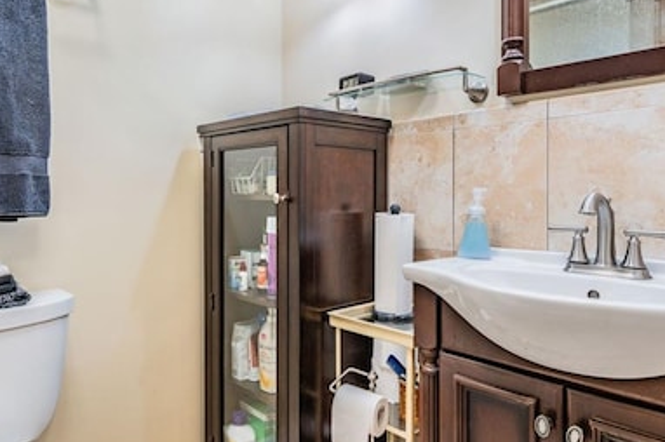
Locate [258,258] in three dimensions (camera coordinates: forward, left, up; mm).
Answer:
(1686, 258, -124)

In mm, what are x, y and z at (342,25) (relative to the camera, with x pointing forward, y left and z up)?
(1871, -27, 735)

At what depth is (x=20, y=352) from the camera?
4.01 feet

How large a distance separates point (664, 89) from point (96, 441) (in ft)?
6.04

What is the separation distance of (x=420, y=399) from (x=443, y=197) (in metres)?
0.62

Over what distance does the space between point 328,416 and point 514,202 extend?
824 millimetres

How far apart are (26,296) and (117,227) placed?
0.38 meters

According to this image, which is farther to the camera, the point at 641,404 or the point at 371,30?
the point at 371,30

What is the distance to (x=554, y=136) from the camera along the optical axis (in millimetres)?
1364

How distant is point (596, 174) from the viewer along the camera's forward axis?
4.26ft

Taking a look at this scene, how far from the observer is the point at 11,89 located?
3.99ft

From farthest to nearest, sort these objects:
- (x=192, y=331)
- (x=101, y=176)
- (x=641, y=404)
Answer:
(x=192, y=331)
(x=101, y=176)
(x=641, y=404)

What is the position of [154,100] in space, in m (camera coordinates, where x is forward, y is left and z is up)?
(1.67, 0.62, 0.42)

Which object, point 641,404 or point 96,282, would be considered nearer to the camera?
point 641,404

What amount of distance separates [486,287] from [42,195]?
1.12 m

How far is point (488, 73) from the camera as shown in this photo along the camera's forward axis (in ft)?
4.91

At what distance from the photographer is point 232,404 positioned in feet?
5.88

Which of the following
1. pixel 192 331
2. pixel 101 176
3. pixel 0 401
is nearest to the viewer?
pixel 0 401

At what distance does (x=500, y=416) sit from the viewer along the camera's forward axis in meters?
1.08

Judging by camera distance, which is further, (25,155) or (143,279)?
(143,279)

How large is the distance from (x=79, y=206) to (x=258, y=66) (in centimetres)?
93

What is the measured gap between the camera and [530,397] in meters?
1.04

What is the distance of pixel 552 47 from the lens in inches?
54.4
